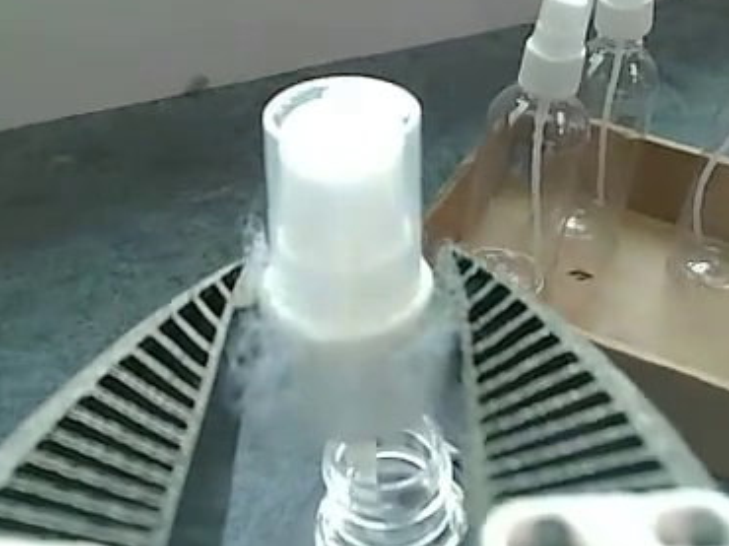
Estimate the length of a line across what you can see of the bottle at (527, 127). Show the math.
Physical span ≈ 4.1 cm
Edges: (487, 118), (588, 143)
Apparent span = √((588 − 487)² + (143 − 118)²) = 104 px
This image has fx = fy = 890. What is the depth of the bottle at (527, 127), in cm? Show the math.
Distance from the camera = focal length × physical span / apparent span = 890 × 4.1 / 104 = 35.1 cm
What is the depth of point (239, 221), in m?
0.423
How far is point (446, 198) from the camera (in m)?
0.385
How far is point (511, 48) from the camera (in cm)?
60.2
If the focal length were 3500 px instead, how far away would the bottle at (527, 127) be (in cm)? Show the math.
Distance from the camera = focal length × physical span / apparent span = 3500 × 4.1 / 104 = 138.0 cm
